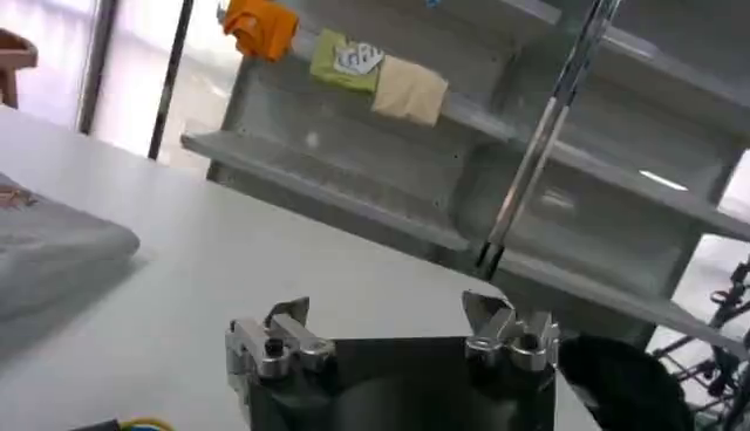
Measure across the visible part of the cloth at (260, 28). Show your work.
True size ≈ 19.1 cm
Opposite edges: (224, 19), (292, 36)
Size in pixels = sqrt((292 - 224)^2 + (36 - 19)^2) = 70 px
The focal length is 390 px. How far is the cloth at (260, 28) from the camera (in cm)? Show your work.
Distance from the camera = focal length * true size / size in pixels = 390 * 19.1 / 70 = 106.4 cm
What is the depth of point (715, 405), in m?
1.598
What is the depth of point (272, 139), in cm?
150.3
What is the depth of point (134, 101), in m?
1.699
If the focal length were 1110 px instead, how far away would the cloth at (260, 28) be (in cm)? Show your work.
Distance from the camera = focal length * true size / size in pixels = 1110 * 19.1 / 70 = 302.9 cm
